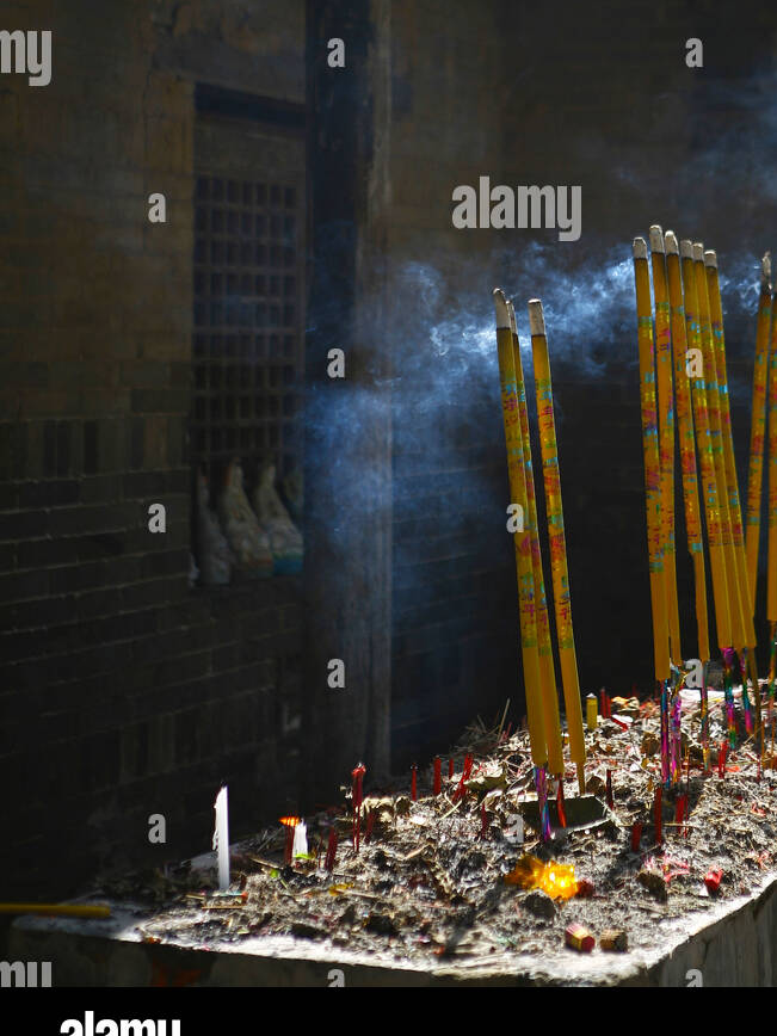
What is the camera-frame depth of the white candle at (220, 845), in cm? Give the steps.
Opposite edges: (221, 787), (221, 892)
Physical size across the view ~ 27.2 cm
Apparent size = 892 - 787 = 105 px
Focal length ~ 1770 px
Depth = focal length * physical size / apparent size = 1770 * 27.2 / 105 = 458.5 cm
